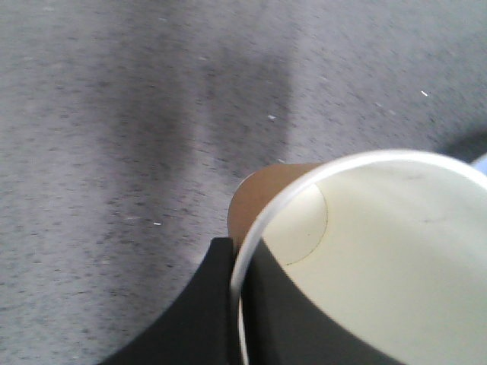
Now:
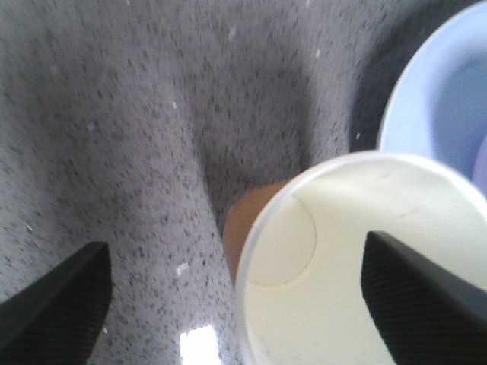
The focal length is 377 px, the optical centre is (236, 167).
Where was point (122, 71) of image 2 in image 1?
[250, 128]
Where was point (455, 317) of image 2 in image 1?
on the gripper
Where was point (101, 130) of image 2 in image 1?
[226, 166]
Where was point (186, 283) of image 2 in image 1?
hidden
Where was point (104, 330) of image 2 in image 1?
on the gripper
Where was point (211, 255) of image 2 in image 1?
hidden
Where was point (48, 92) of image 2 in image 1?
[197, 130]
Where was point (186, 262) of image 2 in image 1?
hidden
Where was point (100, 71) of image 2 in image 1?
[235, 124]
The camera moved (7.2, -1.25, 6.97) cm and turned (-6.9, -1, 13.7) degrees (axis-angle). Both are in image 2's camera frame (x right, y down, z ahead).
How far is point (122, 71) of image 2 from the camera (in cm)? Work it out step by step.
Same point in image 1: (250, 128)
Lens distortion: small
Without the rotation = (250, 128) rotated by (6.9, 1, -13.7) degrees = (242, 79)
Disparity in x = 242 - 122 = 120 px
Pixels from centre = 242 - 236 = 6 px
Depth = (focal length * move right - pixels from centre * move ahead) / disparity = (377 * 7.2 - 6 * 6.97) / 120 = (2714.4 - 41.82) / 120 = 2672.58 / 120 = 22.3 cm
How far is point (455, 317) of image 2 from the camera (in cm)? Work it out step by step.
Same point in image 1: it moves with the camera, so can't triangulate
Estimated depth: about 7.6 cm
